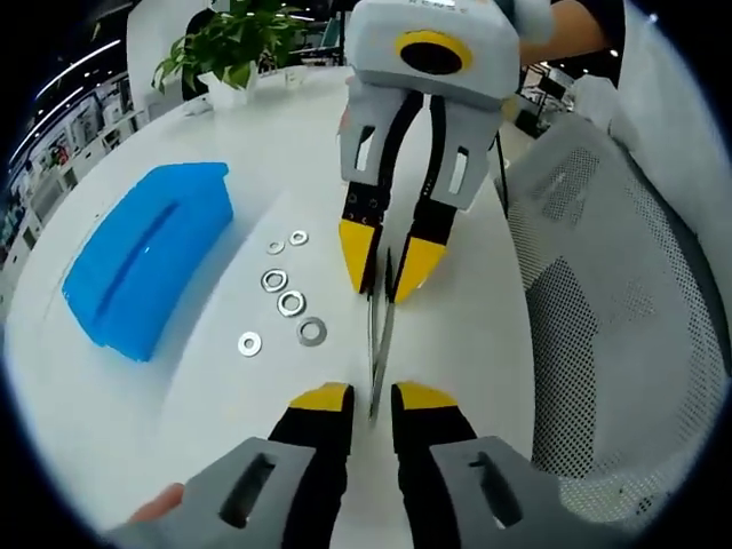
Seen from the camera, the point at (334,227) lies at a depth of 7.7in.
Of the point at (185,241) and the point at (214,124), the more remote from the camera is the point at (214,124).
Between the point at (185,241) and the point at (432,84), the distance is 7.3in.
Taking the point at (486,366) as the reference, the point at (325,140) is farther away by 6.6in.
From the camera's viewpoint, the farther of the point at (180,161) and the point at (432,84) is the point at (180,161).
The distance from the point at (214,124) to the point at (180,161) is 7.3in.
